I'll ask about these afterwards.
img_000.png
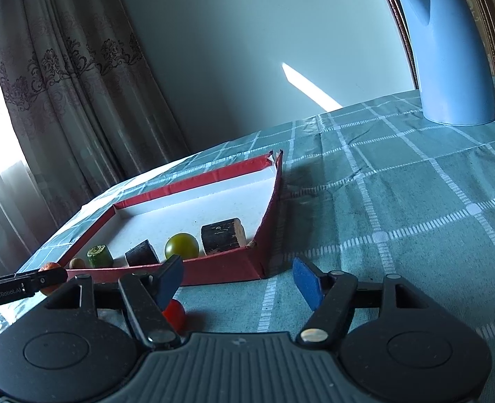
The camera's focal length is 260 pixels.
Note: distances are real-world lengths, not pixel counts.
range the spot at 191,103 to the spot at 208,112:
10.4 cm
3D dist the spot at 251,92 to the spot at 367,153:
90.5 cm
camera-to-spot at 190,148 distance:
141.3 cm
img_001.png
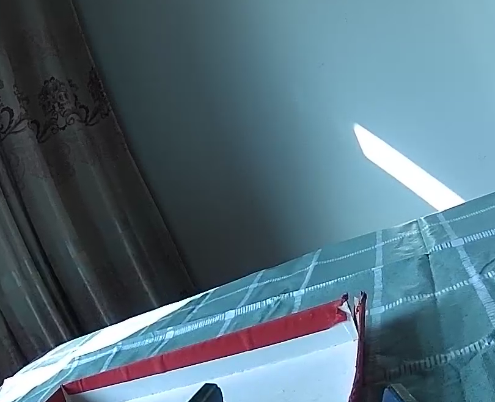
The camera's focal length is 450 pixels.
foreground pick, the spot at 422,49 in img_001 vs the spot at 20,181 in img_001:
the spot at 422,49 in img_001
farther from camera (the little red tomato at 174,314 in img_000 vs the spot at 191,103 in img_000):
the spot at 191,103 in img_000
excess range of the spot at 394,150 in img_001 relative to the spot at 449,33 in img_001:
14.2 cm
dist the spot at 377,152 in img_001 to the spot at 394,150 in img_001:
4.4 cm
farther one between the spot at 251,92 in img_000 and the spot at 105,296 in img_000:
the spot at 251,92 in img_000
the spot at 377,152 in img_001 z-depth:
105.7 cm
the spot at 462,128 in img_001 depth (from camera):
93.4 cm
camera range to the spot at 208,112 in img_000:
125.0 cm
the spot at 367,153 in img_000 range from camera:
30.8 cm
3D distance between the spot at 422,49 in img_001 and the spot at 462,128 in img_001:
20.0 cm
